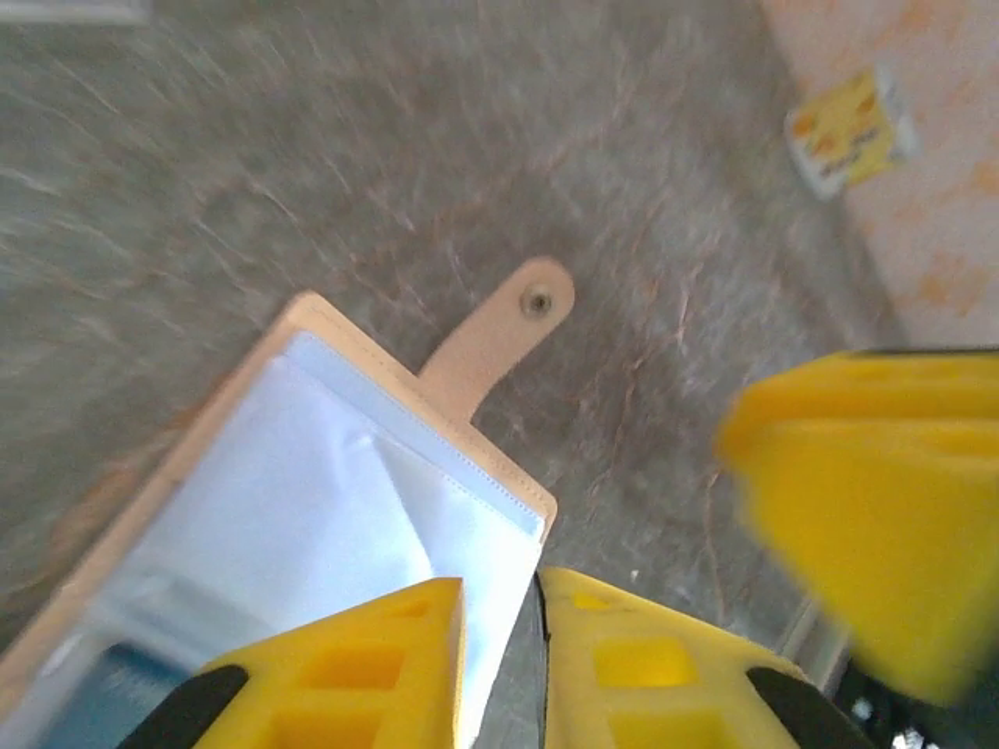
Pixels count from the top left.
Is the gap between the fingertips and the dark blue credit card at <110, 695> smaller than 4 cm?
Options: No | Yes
No
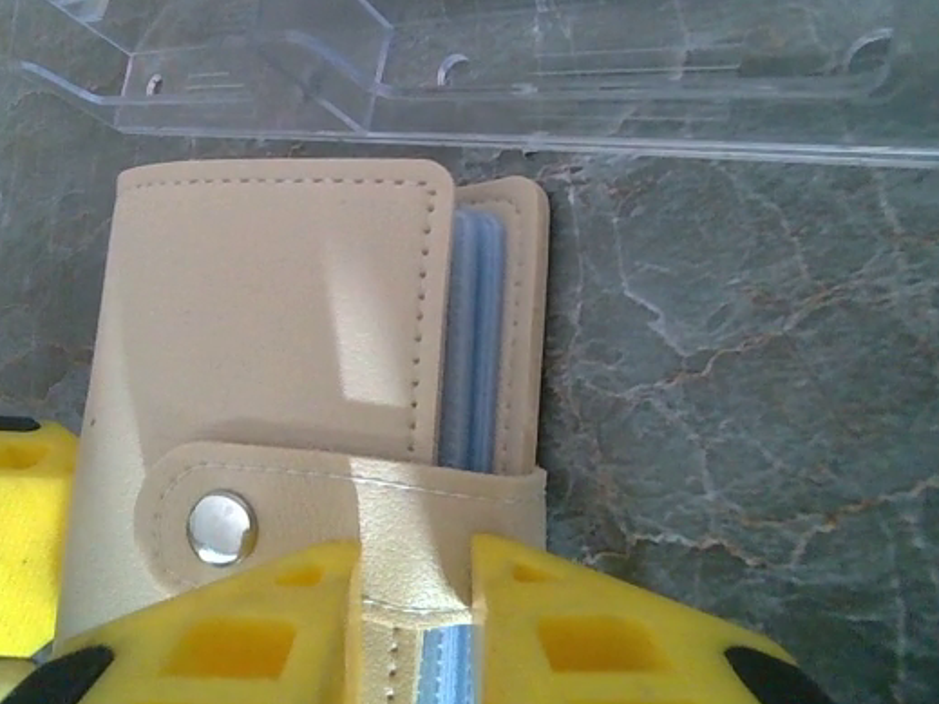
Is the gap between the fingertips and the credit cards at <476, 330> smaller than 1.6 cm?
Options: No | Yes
No
